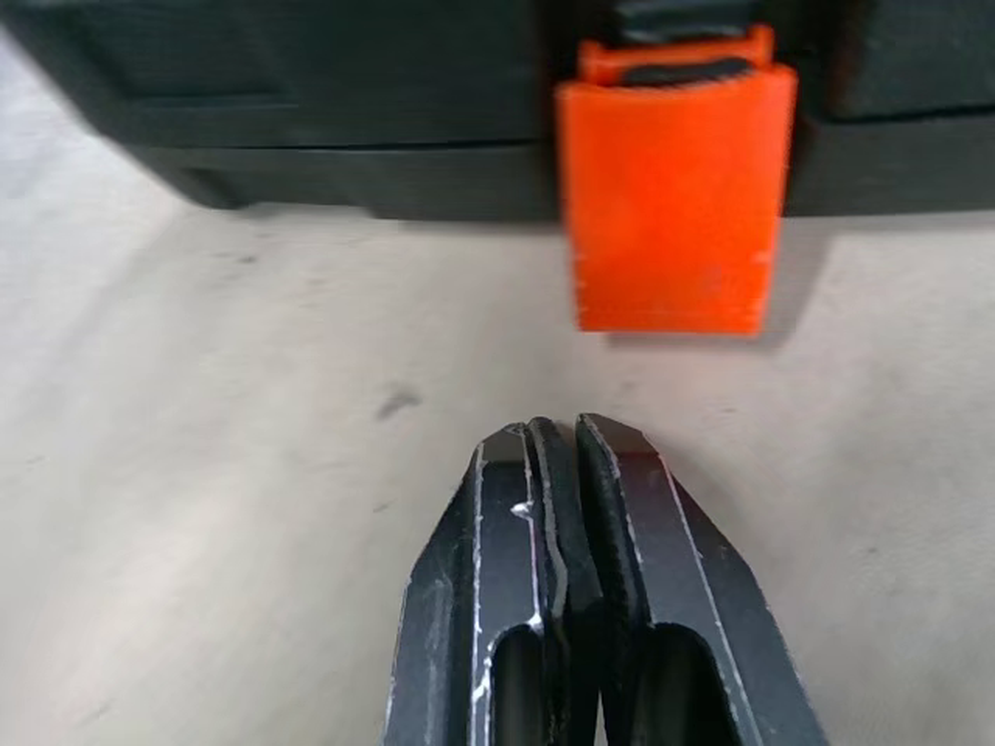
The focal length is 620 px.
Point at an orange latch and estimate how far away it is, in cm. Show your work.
Location: (675, 167)
Opposite edges: (677, 44), (677, 330)
Apparent span = 330 - 44 = 286 px
Physical span ~ 3.7 cm
Distance = focal length * physical span / apparent span = 620 * 3.7 / 286 = 8.0 cm
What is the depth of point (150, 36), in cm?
8.4
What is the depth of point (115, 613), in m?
0.101
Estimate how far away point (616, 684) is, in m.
0.062
